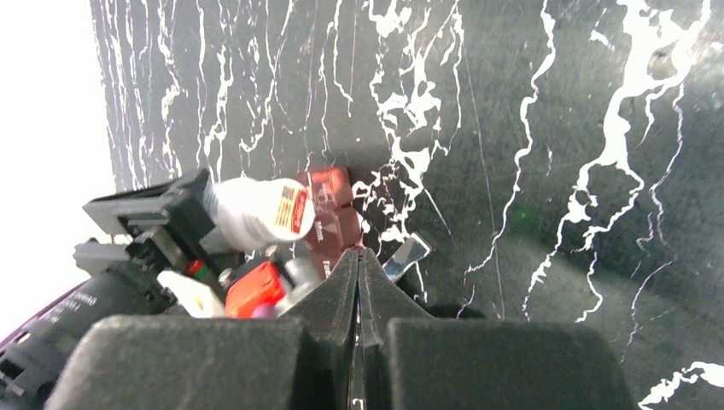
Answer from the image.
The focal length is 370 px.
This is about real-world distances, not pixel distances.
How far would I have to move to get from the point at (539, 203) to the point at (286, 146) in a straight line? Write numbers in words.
one hundred ninety-eight millimetres
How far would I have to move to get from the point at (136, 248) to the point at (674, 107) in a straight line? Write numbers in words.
two hundred twenty-five millimetres
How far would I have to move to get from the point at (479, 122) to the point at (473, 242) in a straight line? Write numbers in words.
sixty-five millimetres
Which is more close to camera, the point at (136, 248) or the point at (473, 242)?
the point at (136, 248)
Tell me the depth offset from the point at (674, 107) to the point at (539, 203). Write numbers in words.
forty millimetres
